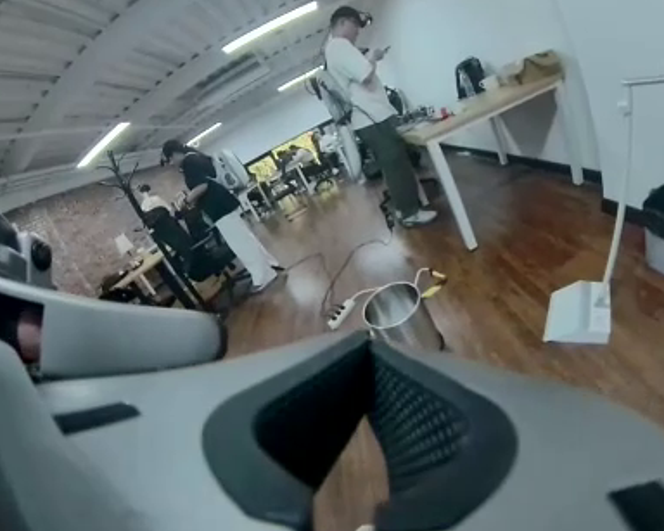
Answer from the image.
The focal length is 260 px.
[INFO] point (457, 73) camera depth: 5.3 ft
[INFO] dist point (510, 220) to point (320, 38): 17.7 ft
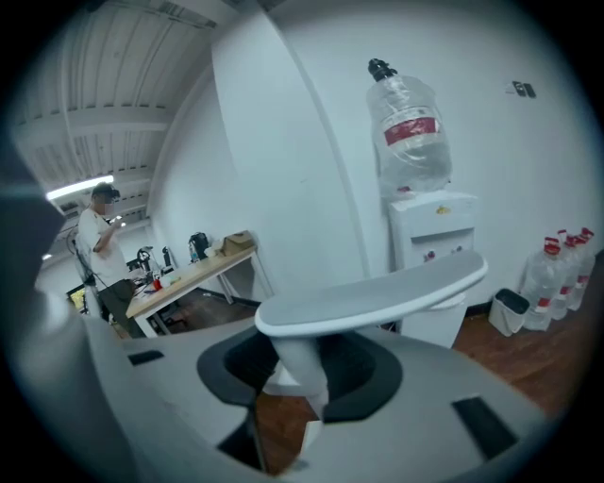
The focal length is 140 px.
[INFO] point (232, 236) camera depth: 3.4 ft
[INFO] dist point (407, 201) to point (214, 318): 7.1 ft
